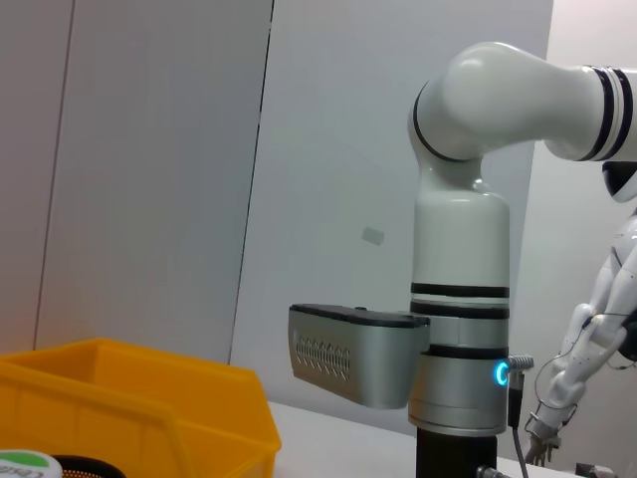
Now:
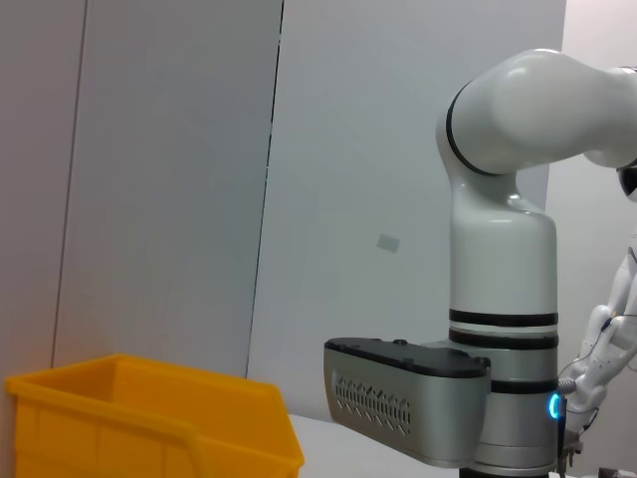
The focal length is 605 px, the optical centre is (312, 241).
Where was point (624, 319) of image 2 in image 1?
[605, 317]
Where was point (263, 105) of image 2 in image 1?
[251, 95]
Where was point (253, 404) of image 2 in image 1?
[232, 389]
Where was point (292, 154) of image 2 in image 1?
[279, 145]
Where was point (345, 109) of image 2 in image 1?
[333, 101]
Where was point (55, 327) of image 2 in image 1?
[37, 309]
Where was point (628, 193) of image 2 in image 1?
[613, 193]
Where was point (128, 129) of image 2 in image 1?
[114, 115]
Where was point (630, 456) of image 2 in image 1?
[608, 453]
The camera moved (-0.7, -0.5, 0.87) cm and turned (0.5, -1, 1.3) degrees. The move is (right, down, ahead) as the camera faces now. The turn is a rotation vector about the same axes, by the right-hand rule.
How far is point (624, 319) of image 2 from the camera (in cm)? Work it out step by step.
In image 1: (605, 317)
Lens distortion: small
Corrected for the turn = (605, 317) rotated by (-0.5, 1, -1.3) degrees = (620, 316)
Disparity in x = 620 - 624 = -4 px, too small to triangulate
Estimated depth ≈ 182.7 cm
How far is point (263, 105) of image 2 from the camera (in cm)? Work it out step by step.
In image 1: (251, 95)
Lens distortion: small
Corrected for the turn = (251, 95) rotated by (-0.5, 1, -1.3) degrees = (259, 102)
Disparity in x = 259 - 263 = -4 px, too small to triangulate
Estimated depth ≈ 89.2 cm
